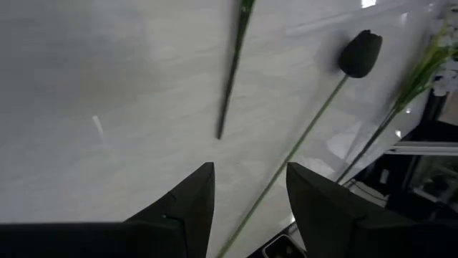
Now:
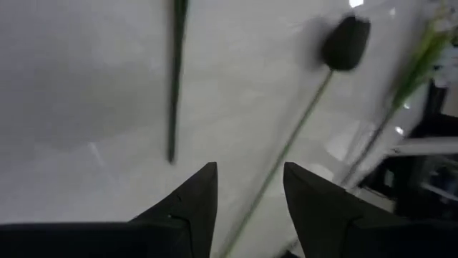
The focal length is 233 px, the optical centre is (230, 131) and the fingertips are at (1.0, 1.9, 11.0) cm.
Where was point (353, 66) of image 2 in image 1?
[365, 74]
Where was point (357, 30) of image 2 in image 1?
[371, 44]
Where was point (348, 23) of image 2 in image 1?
[363, 36]
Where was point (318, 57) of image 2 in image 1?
[335, 64]
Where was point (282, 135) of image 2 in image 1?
[297, 130]
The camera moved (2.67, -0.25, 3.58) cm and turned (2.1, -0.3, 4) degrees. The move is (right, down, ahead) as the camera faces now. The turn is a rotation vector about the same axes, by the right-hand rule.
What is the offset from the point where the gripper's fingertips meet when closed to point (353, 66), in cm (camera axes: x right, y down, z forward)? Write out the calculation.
Match in image 1: (365, 74)
Lens distortion: small
Corrected for the turn = (365, 74) rotated by (-2.1, 0.3, -4) degrees = (361, 74)
Parallax in x = 361 - 353 = 8 px, too small to triangulate
Depth ≈ 20.0 cm
Right of the camera = (x - centre x) · depth / focal length = (353 - 230) · 20.0 / 233 = 10.6 cm
Down from the camera = (y - centre y) · depth / focal length = (66 - 131) · 20.0 / 233 = -5.6 cm
From the fingertips = (right, down, depth) - fingertips = (10.6, -5.6, 20.0) - (1.0, 1.9, 11.0) = (9.6, -7.5, 9.0) cm
Between the fingers? no
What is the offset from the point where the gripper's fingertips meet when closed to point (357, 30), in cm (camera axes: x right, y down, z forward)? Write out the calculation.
Match in image 1: (371, 44)
Lens distortion: small
Corrected for the turn = (371, 44) rotated by (-2.1, 0.3, -4) degrees = (365, 44)
Parallax in y = 44 - 30 = 14 px
Pixels from centre = 44 - 131 = -87 px
Depth = (focal length · move down - pixels from centre · move ahead) / parallax = (233 · (-0.25) - (-87) · 3.58) / 14 = (-58.25 - (-311.46)) / 14 = 253.21 / 14 = 18.1 cm
Right of the camera = (x - centre x) · depth / focal length = (357 - 230) · 18.1 / 233 = 9.9 cm
Down from the camera = (y - centre y) · depth / focal length = (30 - 131) · 18.1 / 233 = -7.8 cm
From the fingertips = (right, down, depth) - fingertips = (9.9, -7.8, 18.1) - (1.0, 1.9, 11.0) = (8.9, -9.7, 7.1) cm
Between the fingers? no
